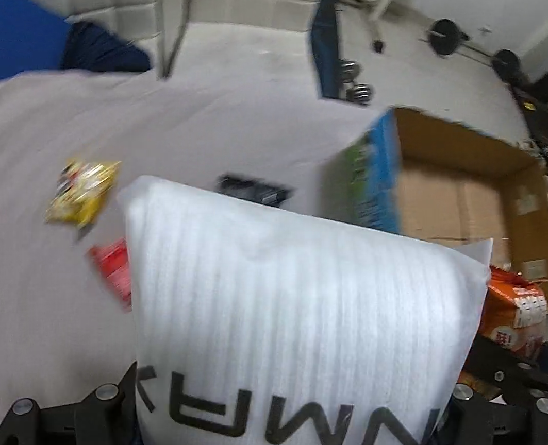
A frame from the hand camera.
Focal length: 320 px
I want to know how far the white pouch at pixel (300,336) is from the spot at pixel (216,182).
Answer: 0.317 metres.
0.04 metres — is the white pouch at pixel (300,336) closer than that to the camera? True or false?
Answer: False.
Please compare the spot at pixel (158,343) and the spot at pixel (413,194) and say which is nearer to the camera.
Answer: The spot at pixel (158,343).
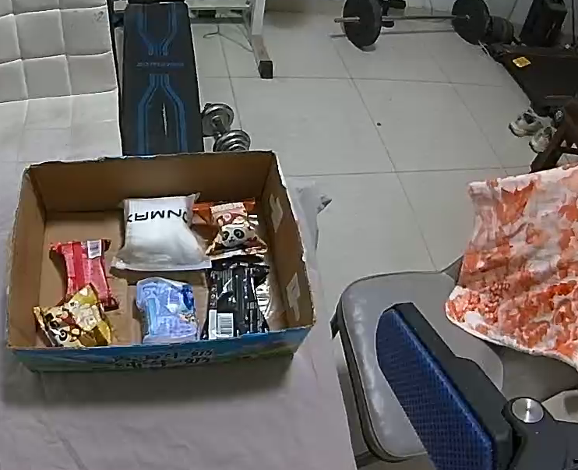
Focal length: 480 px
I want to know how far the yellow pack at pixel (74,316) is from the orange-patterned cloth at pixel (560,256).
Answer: 0.856 metres.
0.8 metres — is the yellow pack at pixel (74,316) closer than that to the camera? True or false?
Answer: True.
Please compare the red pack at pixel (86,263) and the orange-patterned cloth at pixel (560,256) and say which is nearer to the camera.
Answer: The red pack.
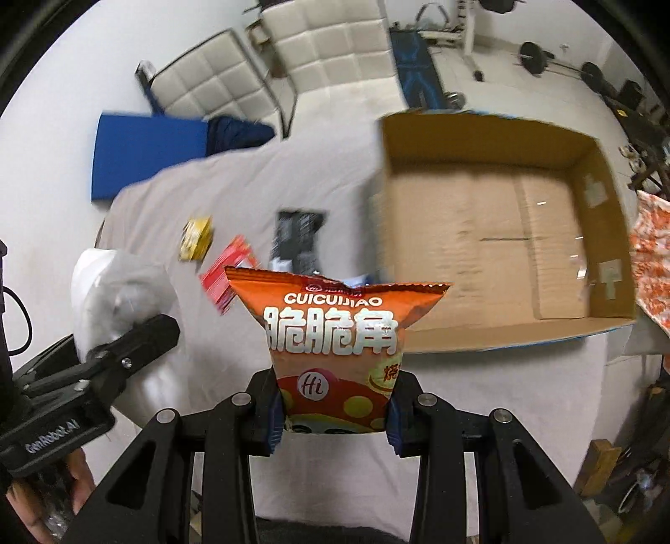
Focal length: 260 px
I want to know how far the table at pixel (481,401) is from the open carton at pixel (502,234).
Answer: 0.229 metres.
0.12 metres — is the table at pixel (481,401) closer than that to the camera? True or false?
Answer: False.
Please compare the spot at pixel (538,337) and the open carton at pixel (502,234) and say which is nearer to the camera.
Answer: The spot at pixel (538,337).
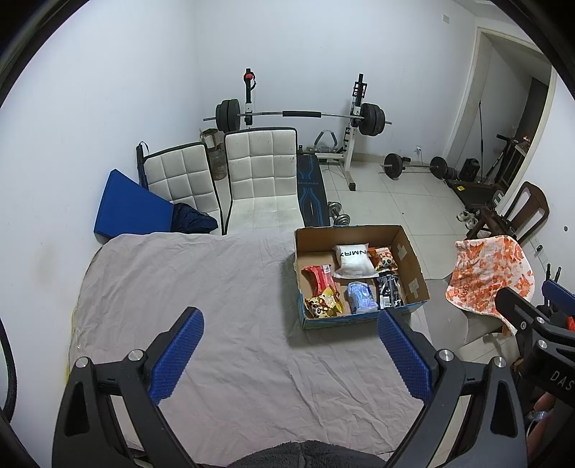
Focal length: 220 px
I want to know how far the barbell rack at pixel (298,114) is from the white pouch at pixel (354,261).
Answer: 1.574 metres.
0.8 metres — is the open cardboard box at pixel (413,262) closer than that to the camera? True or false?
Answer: True.
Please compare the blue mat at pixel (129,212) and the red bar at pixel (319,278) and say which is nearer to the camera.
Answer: The red bar.
